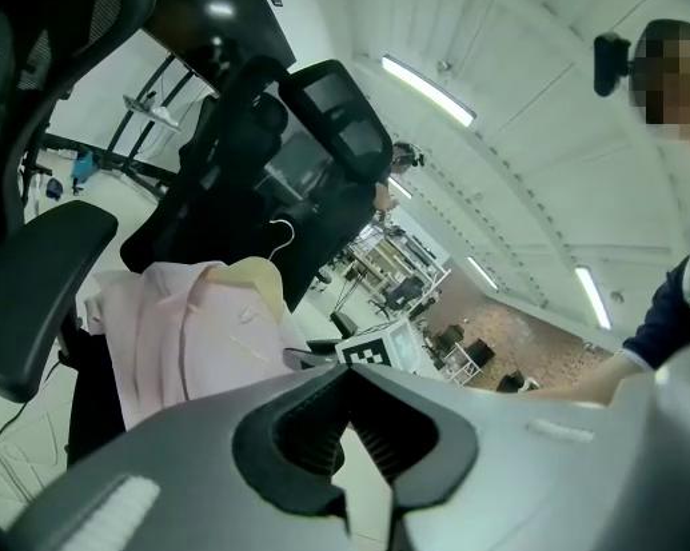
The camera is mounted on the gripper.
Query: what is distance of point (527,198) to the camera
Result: 1932 millimeters
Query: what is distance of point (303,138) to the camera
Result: 427 millimeters
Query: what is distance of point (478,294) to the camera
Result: 5024 millimeters
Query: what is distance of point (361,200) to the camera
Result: 589 millimeters
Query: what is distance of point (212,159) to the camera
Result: 338 millimeters
